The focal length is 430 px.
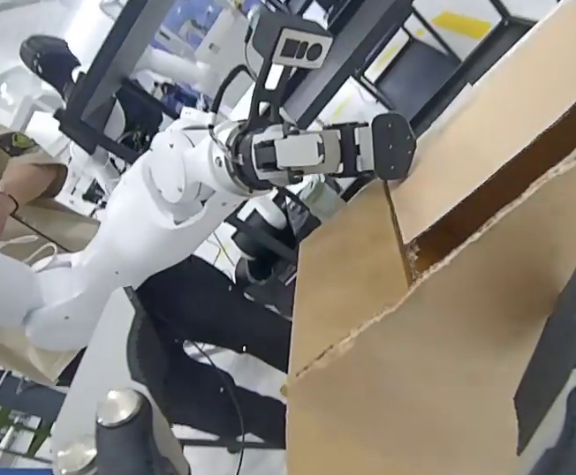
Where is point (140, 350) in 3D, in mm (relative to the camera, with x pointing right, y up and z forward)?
(-32, -25, 102)

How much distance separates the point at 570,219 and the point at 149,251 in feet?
1.673

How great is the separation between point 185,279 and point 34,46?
3.690 ft

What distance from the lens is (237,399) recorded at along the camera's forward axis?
3.494ft

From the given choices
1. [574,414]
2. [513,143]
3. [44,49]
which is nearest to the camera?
[574,414]

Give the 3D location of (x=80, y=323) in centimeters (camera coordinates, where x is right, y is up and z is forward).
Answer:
(-26.9, -11.8, 62.4)

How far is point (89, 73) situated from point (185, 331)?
0.541m

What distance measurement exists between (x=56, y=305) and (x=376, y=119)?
0.475 m

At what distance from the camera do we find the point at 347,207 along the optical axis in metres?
0.437

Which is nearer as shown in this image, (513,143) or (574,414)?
(574,414)

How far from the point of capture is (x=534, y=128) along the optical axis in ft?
0.862

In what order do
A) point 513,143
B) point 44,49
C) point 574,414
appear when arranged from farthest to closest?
point 44,49 > point 513,143 > point 574,414

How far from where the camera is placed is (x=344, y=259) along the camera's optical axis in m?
0.390

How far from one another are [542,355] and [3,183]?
1.033m

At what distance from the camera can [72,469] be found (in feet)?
0.265

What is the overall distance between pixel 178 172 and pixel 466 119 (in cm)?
29.7

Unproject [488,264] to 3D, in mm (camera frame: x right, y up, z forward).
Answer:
(55, -9, 111)

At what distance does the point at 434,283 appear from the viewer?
0.117 m

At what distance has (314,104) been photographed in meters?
0.812

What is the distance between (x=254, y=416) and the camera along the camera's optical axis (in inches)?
42.68

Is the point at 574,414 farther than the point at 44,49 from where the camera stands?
No

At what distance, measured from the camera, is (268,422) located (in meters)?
1.101
